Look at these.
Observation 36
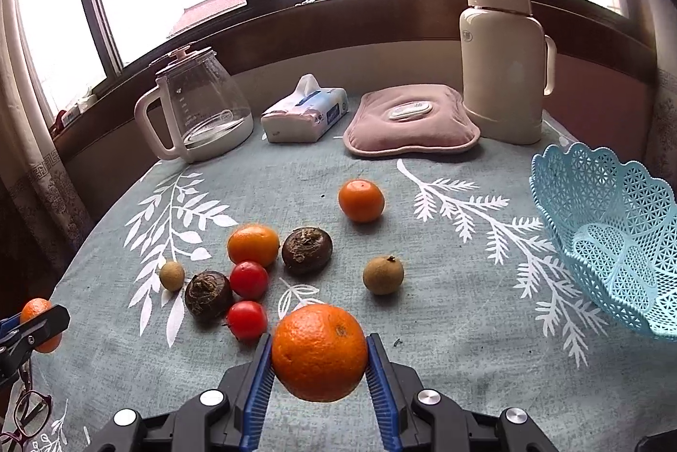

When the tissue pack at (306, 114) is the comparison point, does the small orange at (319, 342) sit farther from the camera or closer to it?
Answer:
closer
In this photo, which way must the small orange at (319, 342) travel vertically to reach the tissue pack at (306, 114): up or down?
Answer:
up
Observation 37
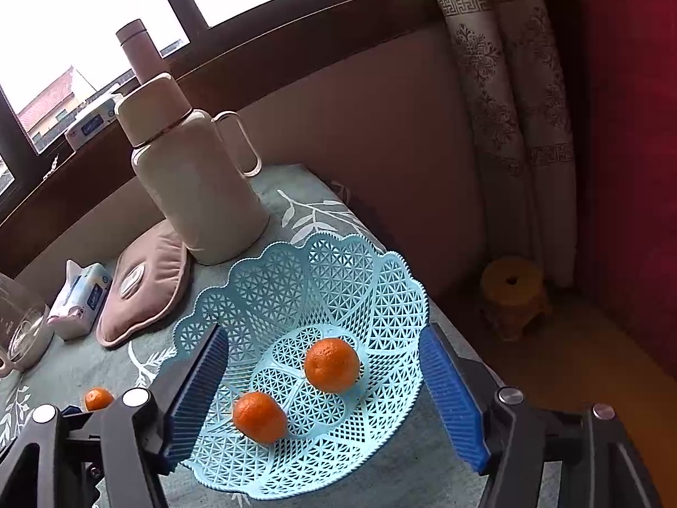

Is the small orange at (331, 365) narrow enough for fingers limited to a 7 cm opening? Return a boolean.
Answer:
true
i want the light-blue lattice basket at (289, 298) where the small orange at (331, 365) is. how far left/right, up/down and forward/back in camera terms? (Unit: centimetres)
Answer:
right 3.7 cm, down 3.0 cm and back 9.6 cm
